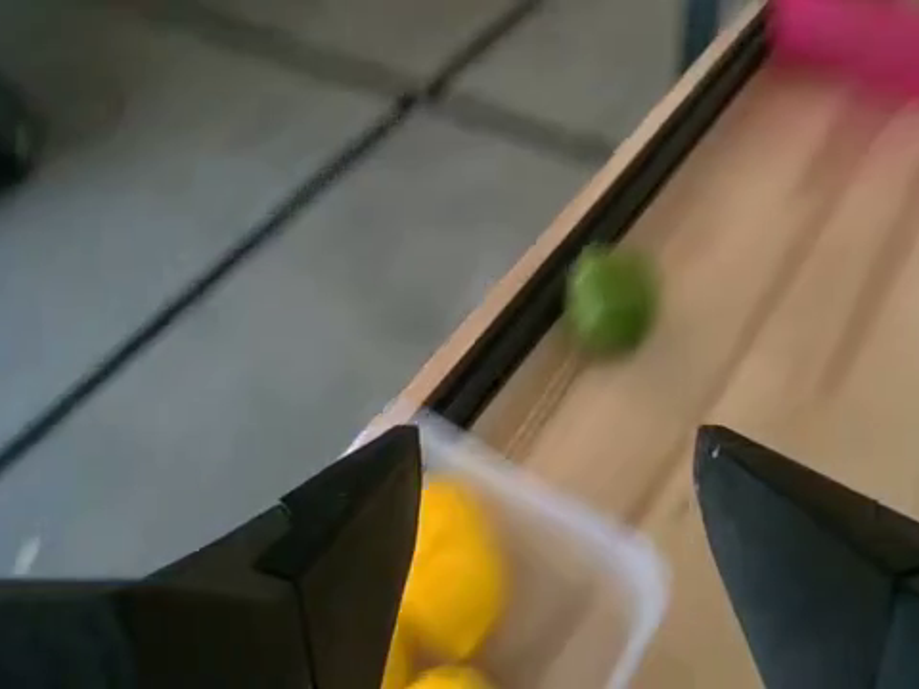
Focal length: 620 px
The off-center distance of the yellow lemon at (452, 603) from the gripper centerline is 31 mm left.
Taken left-right from the claw, the green oval fruit is located 39 mm right.
In the gripper frame, the vertical correction needed to align with the yellow lemon at (452, 603) is 106 mm down.
